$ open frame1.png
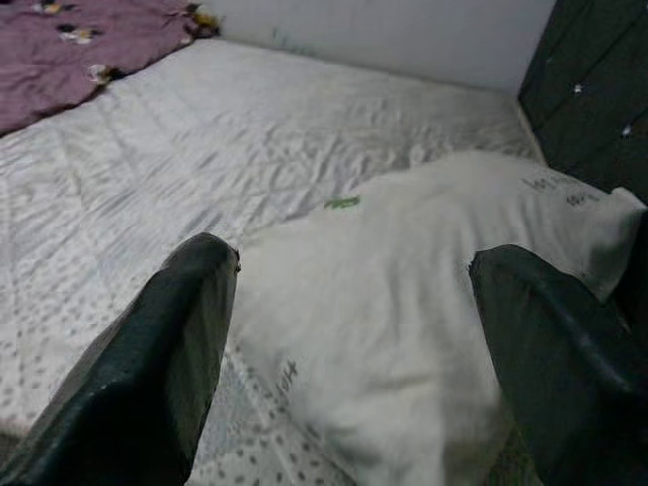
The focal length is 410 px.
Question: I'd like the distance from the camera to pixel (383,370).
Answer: 31.7 cm

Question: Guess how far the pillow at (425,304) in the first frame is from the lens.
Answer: 35.4 cm

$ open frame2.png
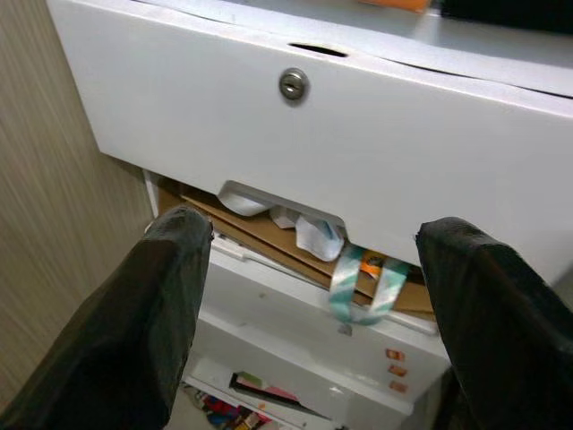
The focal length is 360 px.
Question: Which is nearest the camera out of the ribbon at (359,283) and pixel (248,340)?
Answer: the ribbon at (359,283)

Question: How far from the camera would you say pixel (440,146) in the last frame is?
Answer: 22.0 cm

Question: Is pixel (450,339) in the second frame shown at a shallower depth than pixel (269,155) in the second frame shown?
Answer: yes

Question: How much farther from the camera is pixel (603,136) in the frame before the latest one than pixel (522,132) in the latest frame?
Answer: 55.7 cm

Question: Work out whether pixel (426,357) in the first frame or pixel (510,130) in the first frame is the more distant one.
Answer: pixel (510,130) in the first frame

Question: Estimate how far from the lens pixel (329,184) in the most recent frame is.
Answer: 27.3 cm

